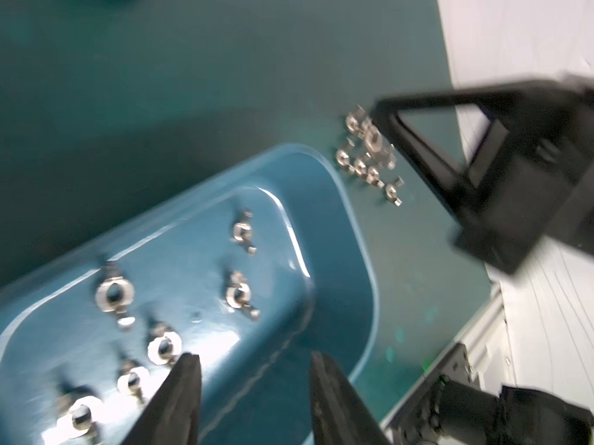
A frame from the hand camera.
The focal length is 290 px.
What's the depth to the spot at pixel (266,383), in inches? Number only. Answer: 9.2
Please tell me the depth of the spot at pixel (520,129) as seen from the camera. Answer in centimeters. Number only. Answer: 13.2
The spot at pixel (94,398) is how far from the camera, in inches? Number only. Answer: 6.4
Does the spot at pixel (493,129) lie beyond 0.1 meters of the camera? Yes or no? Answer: yes
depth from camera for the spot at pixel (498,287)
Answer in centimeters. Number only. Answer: 62.2
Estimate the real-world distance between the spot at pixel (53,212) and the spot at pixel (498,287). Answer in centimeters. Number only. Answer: 71.0
